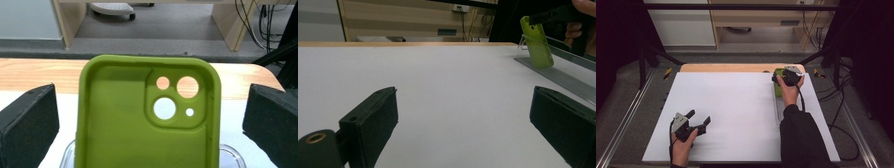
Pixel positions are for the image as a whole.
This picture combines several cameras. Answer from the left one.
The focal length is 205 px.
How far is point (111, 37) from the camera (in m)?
1.564
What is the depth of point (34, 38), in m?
1.422
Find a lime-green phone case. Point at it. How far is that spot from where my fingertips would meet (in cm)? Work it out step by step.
Where the fingertips would meet: pixel (149, 94), depth ≈ 11.2 cm
Lime-green phone case: pixel (122, 150), depth ≈ 11.9 cm
Ahead = object depth - fingertip depth = 11.9 - 11.2 = 0.7 cm
Right of the fingertips ≈ -1.5 cm
Down from the fingertips ≈ 3.3 cm
Distance = √(ahead² + right² + down²) = √(0.7² + (-1.5)² + 3.3²) = 3.7 cm
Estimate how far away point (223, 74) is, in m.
0.299
